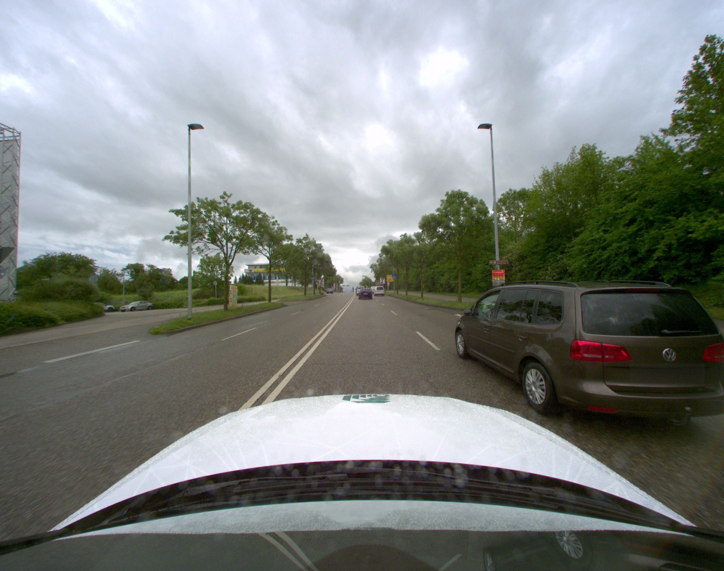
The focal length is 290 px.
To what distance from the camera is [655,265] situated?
13.1 m

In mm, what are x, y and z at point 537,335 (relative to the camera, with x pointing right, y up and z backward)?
(2128, -600, -3474)

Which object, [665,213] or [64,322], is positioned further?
[64,322]

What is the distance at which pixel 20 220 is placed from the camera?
14525 mm

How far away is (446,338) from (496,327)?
159 inches

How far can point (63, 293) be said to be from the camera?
18.2m

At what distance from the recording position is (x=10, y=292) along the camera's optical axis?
1388cm

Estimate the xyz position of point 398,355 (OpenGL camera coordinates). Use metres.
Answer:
(0.83, -1.57, -6.54)

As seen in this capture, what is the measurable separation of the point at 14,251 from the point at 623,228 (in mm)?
26426

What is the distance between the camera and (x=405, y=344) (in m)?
7.63

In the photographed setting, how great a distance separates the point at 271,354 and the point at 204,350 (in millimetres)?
2279

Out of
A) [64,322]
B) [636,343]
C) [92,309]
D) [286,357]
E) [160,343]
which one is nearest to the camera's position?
[636,343]

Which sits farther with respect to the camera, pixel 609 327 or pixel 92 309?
pixel 92 309

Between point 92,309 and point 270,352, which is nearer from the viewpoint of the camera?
point 270,352

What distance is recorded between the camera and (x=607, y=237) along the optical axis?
1386 cm

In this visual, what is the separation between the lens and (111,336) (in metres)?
11.0

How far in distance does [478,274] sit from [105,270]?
2668 inches

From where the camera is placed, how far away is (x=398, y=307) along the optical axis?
21171 mm

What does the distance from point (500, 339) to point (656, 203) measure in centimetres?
1359

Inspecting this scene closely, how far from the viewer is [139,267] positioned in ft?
219

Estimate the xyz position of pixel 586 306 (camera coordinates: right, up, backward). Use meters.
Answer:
(3.25, -0.30, -4.16)

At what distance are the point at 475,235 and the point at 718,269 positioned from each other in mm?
10935

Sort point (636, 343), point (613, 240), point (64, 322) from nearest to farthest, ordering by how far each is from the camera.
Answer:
point (636, 343) → point (613, 240) → point (64, 322)
